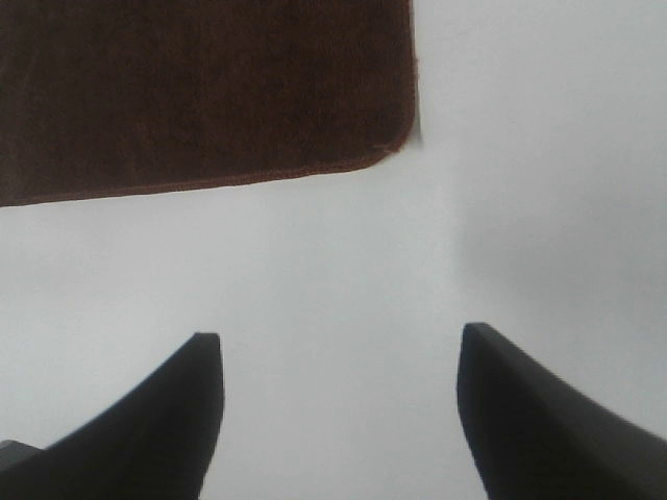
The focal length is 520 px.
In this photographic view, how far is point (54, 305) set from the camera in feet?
1.106

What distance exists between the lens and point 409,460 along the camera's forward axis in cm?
22.5

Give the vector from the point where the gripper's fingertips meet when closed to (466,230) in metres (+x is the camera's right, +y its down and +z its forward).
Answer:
(0.052, -0.032, 0.085)

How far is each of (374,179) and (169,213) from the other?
12.2 cm

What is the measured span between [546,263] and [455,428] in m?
0.078

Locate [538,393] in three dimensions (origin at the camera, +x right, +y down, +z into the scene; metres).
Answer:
(0.034, 0.027, 0.086)

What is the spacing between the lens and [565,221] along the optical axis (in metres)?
0.188

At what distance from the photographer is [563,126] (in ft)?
0.611

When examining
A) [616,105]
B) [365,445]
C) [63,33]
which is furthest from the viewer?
[63,33]

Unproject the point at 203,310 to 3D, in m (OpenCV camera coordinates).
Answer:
(-0.069, 0.042, 0.276)

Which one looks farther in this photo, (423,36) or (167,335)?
(167,335)

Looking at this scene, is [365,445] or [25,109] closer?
[365,445]

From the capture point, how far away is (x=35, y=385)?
0.355m

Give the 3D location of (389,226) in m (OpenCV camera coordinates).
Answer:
(0.024, -0.002, 0.222)

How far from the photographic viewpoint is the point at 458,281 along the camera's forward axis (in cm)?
20.9

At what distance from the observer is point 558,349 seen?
193mm

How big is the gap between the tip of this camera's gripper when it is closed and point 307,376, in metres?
0.133

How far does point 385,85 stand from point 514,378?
0.488 feet

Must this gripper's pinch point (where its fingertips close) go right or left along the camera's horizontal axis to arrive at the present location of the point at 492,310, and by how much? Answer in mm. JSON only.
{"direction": "right", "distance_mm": 61}

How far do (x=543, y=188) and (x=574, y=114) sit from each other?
0.090 ft

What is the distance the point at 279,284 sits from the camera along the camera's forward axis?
25.1 cm

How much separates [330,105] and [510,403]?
16.1cm

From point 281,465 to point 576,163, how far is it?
0.193 meters

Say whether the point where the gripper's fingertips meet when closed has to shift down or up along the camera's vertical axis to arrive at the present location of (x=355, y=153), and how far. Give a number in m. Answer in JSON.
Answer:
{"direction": "up", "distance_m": 0.065}

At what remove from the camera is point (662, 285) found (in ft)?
0.574

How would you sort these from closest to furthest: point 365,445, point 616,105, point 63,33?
point 616,105, point 365,445, point 63,33
